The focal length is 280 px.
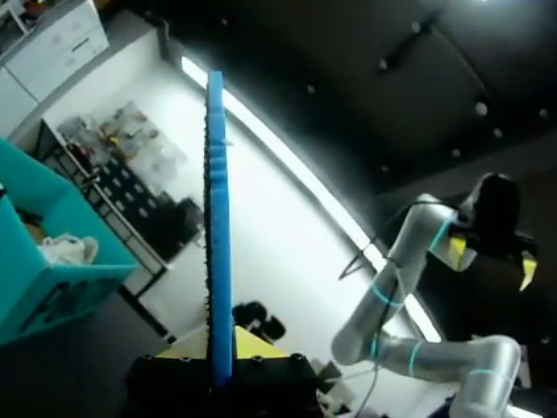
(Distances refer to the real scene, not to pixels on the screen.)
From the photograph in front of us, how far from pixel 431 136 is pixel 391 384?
3456mm

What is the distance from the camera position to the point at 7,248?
182 millimetres

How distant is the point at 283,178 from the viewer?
3.50 m

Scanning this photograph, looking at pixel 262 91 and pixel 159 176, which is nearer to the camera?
pixel 159 176

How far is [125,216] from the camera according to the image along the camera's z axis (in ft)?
8.17

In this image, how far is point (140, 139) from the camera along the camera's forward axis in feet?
10.08

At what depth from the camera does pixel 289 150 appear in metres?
3.01

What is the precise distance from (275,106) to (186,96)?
1.21 meters

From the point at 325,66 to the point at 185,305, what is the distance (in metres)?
3.06

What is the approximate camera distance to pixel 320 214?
3553mm

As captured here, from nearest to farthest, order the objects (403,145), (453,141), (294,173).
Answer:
1. (453,141)
2. (403,145)
3. (294,173)

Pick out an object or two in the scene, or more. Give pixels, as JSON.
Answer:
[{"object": "insole", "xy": [216, 231]}]

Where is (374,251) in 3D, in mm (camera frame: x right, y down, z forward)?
(1169, 483, 3188)

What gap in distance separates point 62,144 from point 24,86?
0.86m

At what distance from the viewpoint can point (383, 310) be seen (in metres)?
0.59

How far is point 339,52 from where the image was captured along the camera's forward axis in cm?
241.7

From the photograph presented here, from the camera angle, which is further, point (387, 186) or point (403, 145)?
point (387, 186)

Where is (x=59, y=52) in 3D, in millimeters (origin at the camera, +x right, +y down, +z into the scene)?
(-2156, -1731, 1888)
